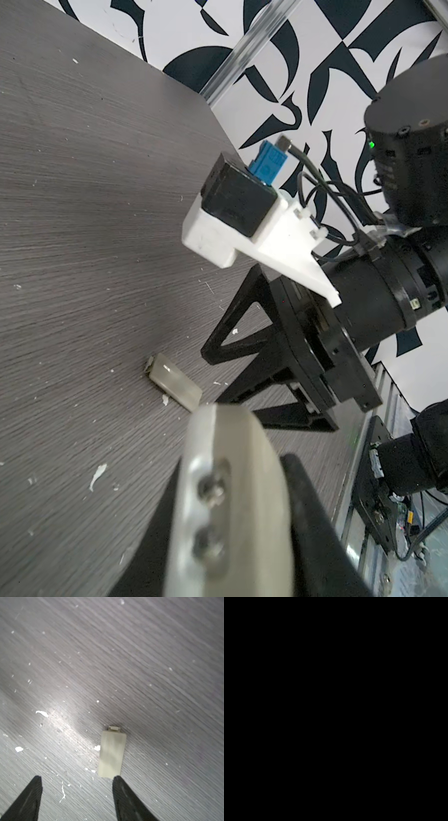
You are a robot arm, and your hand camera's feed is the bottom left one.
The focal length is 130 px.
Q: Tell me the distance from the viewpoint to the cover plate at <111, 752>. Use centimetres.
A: around 13.4 cm
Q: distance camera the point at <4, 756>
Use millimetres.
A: around 140 mm
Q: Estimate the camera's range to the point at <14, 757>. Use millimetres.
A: around 140 mm
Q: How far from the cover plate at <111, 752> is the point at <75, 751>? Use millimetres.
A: around 42 mm
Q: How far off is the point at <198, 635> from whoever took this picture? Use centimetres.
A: around 12.5 cm
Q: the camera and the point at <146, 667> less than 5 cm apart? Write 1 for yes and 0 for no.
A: 0
